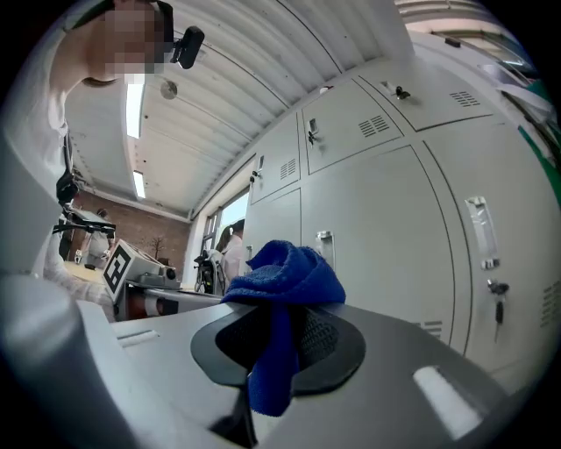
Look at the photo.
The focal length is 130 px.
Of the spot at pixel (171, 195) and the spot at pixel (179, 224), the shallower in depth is the spot at pixel (171, 195).
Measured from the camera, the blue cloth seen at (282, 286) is 8 centimeters away.
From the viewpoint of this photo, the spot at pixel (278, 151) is 52 centimeters away.
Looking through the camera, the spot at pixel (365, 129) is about 27 centimeters away.
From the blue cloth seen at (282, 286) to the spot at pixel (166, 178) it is 353 centimeters.
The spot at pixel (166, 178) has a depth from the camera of 230 centimeters.
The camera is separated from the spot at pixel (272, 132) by 63 centimeters.
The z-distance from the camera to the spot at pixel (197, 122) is 135 centimeters.
